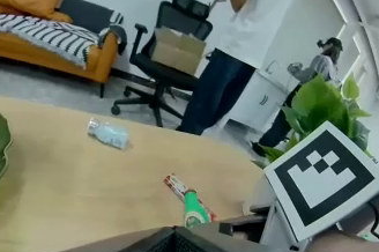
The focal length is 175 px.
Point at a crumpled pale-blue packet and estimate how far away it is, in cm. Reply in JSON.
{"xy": [108, 133], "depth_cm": 32.9}
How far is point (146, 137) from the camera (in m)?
0.414
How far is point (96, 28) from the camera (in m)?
1.383
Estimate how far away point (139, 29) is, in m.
1.048
